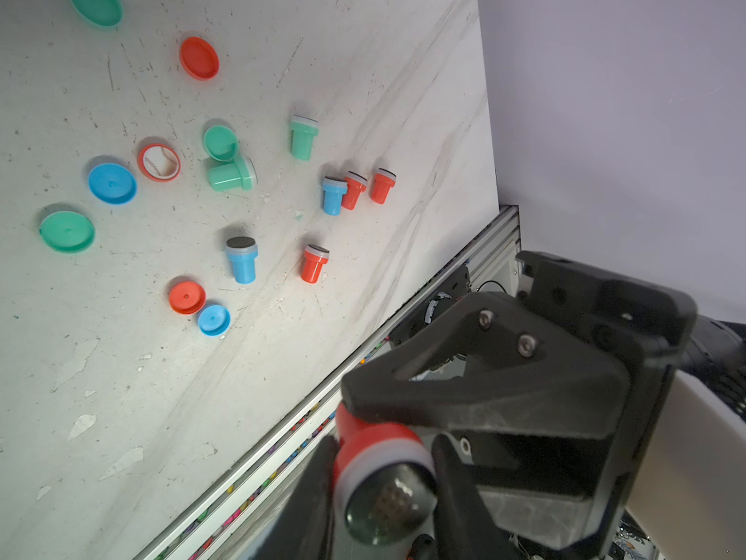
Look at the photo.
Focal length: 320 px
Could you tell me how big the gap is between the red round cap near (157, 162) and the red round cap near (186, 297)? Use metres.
roughly 0.08 metres
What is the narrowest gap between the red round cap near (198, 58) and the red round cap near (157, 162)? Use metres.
roughly 0.06 metres
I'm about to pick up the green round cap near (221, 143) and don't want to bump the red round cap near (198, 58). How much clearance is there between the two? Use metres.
roughly 0.03 metres
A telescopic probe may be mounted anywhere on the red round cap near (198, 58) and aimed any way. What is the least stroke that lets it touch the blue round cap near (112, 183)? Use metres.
roughly 0.09 metres
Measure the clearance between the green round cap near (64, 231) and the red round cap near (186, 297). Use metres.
roughly 0.06 metres
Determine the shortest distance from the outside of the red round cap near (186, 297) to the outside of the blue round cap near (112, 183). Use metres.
roughly 0.07 metres
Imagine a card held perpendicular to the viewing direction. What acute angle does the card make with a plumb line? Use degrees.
roughly 46°
